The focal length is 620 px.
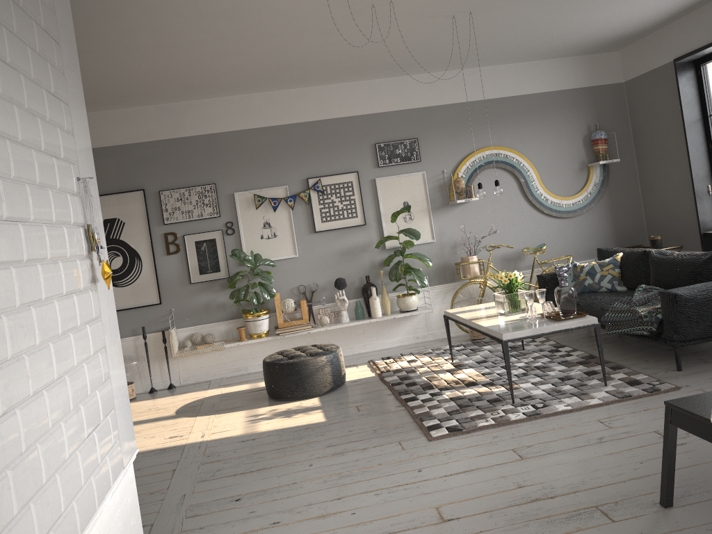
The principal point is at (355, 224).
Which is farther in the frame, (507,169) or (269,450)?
(507,169)

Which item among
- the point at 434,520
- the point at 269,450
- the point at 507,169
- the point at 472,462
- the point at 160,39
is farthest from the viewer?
the point at 507,169

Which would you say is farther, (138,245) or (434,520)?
(138,245)

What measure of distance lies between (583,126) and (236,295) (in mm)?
4454

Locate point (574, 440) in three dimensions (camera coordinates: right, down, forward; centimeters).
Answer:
(125, 123, 352)

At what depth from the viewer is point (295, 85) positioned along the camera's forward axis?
6.67m

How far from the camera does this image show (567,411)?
13.0ft

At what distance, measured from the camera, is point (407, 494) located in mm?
3163

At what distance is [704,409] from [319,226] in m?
4.71

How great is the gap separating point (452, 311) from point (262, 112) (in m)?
3.01

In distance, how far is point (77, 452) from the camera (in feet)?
6.35

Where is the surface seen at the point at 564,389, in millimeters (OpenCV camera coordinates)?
(1498, 1181, 4426)

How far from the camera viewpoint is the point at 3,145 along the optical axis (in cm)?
171

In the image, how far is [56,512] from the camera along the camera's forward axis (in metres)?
1.69

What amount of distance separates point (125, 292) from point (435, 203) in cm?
351

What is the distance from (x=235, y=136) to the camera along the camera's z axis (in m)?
6.70

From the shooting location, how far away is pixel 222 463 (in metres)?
4.01

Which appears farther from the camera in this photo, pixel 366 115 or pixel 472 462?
pixel 366 115

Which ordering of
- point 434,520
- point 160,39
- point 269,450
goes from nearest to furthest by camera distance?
point 434,520 < point 269,450 < point 160,39

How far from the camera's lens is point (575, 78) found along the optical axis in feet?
23.9

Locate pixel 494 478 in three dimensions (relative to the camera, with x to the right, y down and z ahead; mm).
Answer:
(716, 1317, 3193)

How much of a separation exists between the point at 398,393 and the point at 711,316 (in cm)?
239

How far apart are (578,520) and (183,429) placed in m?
3.26
